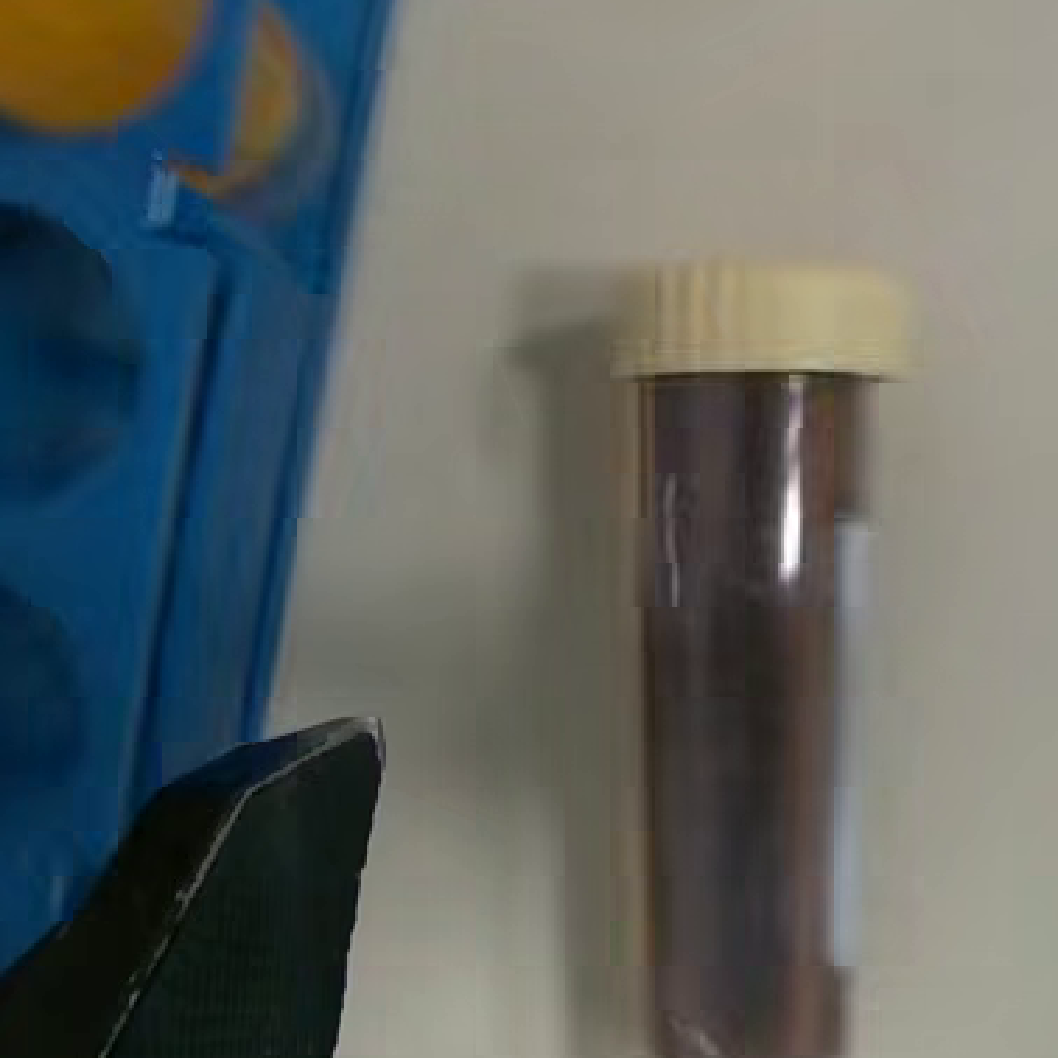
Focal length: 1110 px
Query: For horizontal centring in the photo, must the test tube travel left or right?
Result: Left
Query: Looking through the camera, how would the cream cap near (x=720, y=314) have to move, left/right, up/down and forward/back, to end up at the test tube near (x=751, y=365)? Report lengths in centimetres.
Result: 0.4 cm to the right, 0.6 cm down, 0.0 cm forward
